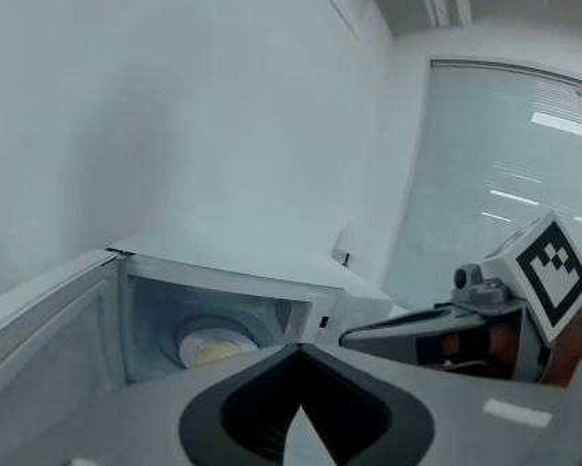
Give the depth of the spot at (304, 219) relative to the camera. 920 millimeters
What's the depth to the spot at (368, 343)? 131 millimeters
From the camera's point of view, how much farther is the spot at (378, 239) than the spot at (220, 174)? 565 millimeters
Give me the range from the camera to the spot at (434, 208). 1046 millimeters
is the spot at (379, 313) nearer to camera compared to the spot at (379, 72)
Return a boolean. true
